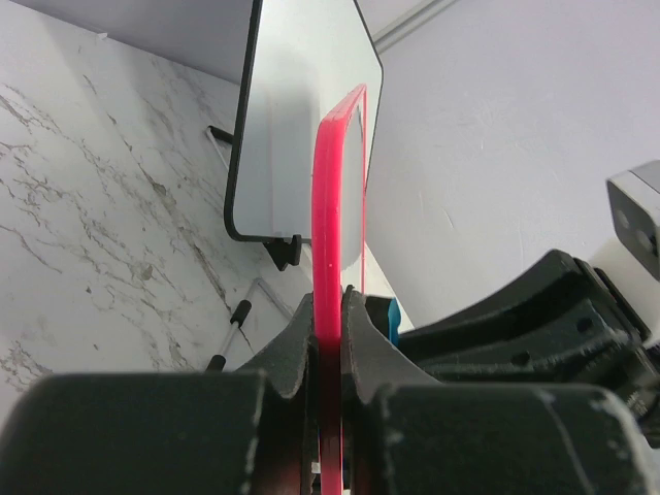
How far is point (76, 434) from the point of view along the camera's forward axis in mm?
32

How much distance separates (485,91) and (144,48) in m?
0.58

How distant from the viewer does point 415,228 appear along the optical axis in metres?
0.83

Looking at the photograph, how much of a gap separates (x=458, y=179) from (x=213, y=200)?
54.4 centimetres

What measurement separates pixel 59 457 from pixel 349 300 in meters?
0.10

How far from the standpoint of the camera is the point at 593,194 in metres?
0.73

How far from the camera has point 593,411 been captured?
3.3 cm

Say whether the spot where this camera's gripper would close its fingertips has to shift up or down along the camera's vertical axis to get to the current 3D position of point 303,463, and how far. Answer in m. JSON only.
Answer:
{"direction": "down", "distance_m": 0.017}

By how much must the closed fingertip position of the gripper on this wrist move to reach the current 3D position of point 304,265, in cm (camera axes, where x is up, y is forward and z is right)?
(-0.1, 34.6, -3.6)

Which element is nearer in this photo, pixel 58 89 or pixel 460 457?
pixel 460 457

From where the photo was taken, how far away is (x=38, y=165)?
233 millimetres

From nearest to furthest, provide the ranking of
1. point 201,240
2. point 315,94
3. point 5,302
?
1. point 5,302
2. point 201,240
3. point 315,94

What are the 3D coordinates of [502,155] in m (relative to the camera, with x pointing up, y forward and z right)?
(0.177, 0.757, 0.314)

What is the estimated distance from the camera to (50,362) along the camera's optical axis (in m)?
0.19

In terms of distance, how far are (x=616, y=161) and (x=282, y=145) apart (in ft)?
2.12

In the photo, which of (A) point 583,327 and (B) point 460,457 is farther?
(A) point 583,327

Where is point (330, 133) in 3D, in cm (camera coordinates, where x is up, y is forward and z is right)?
(2.7, 9.4, -0.1)

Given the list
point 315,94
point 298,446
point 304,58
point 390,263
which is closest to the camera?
point 298,446

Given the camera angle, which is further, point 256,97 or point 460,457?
point 256,97

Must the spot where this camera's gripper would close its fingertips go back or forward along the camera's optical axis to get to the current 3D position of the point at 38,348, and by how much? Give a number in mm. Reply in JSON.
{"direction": "forward", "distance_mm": 37}

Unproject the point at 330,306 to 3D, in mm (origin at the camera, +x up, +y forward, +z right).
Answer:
(-13, 93, -1)

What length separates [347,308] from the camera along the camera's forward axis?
0.395 ft

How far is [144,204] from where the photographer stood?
11.71 inches

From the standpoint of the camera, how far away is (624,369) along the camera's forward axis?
0.588ft

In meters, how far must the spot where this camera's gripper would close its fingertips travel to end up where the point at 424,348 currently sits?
0.11

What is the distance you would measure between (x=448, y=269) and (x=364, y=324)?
758 millimetres

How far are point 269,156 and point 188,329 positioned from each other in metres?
0.15
